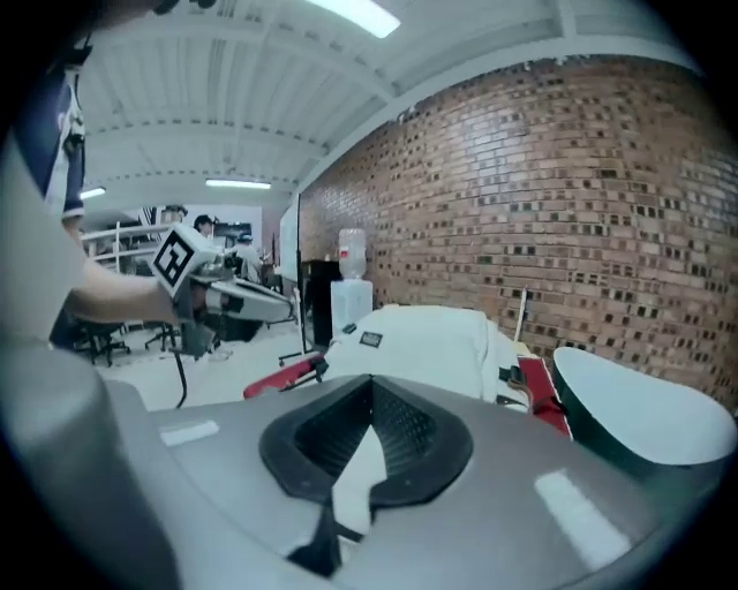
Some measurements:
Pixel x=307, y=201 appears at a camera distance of 111 in.
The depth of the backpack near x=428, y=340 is 11 in.
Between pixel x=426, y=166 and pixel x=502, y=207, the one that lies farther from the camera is pixel x=426, y=166.
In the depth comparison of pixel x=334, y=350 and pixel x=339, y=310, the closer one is pixel x=334, y=350.
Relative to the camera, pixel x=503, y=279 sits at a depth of 33 in.
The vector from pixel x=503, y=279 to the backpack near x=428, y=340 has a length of 34 in.
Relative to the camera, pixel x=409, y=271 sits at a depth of 53 in.
